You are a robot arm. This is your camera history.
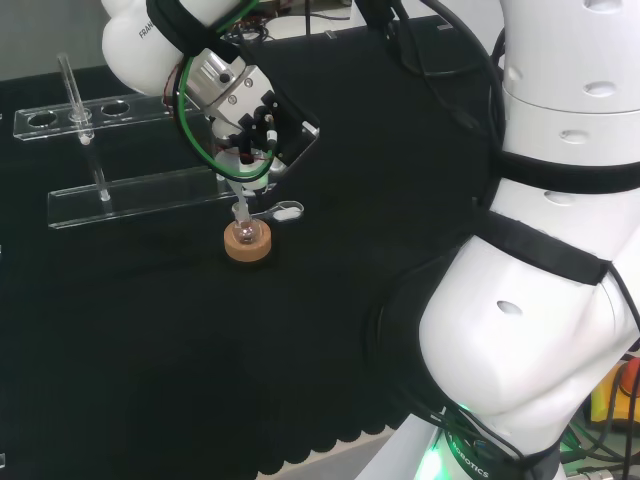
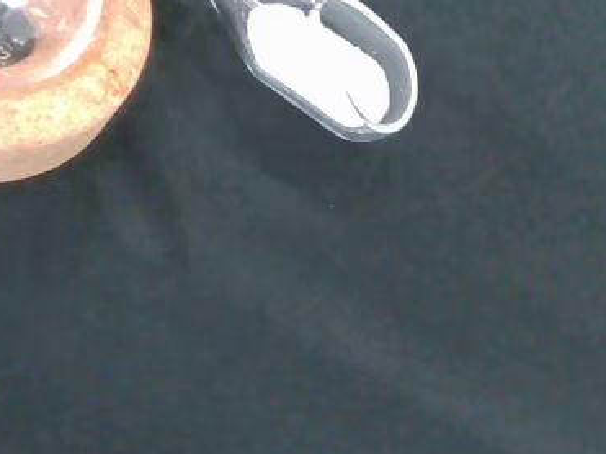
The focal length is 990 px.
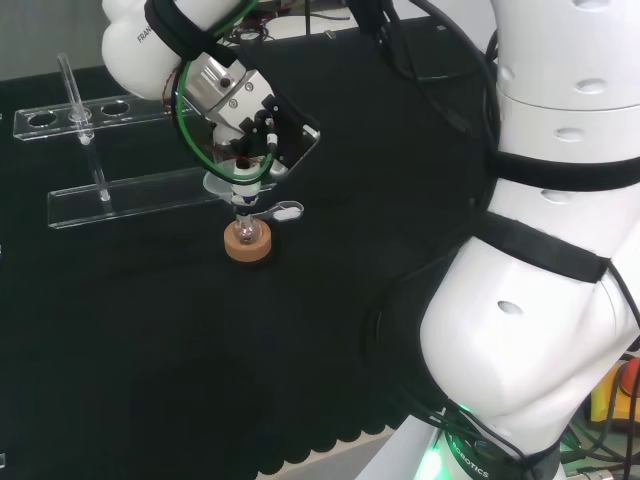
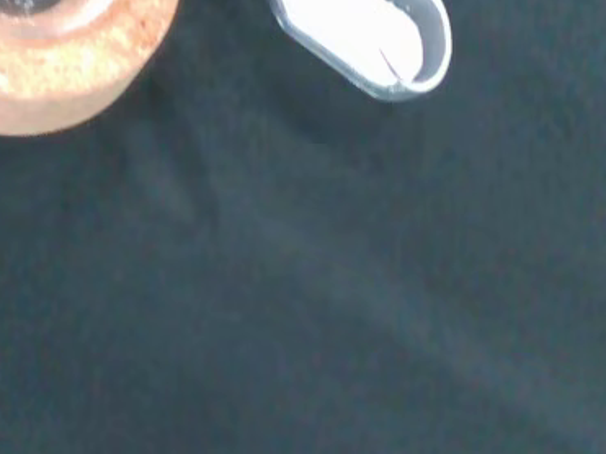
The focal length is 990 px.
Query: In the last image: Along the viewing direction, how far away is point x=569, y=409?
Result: roughly 30.7 cm
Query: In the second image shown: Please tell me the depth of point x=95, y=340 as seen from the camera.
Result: roughly 25.6 cm
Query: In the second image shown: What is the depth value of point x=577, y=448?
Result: roughly 31.7 cm
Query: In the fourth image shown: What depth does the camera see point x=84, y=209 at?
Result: roughly 25.4 cm
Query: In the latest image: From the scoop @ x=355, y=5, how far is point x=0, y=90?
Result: roughly 11.1 cm
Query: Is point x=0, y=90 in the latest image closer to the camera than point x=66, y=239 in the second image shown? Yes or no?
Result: yes
